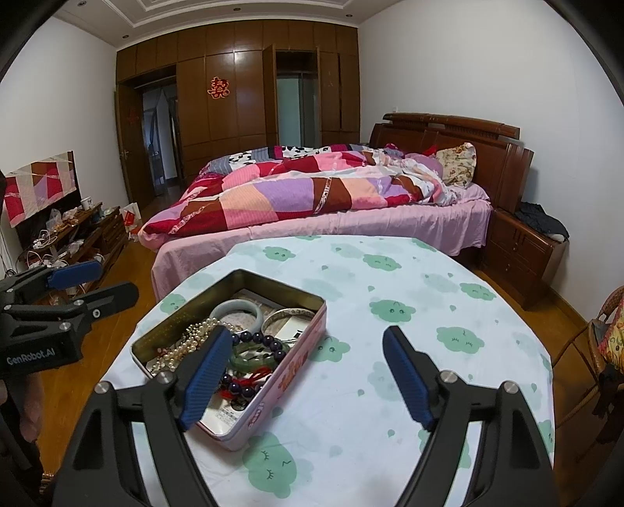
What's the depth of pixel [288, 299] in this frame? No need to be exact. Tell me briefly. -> Around 0.3m.
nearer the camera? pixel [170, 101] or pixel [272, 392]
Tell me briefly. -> Pixel [272, 392] is nearer.
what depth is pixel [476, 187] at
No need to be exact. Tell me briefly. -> About 1.3m.
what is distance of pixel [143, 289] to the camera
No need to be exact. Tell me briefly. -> Estimated at 1.4m.
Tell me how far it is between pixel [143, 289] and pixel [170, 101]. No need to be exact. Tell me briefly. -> I'd say 3.8m.
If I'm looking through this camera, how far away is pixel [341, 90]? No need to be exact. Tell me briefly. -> Around 2.8m.
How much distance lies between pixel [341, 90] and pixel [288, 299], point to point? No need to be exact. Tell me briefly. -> They're about 3.6m apart.
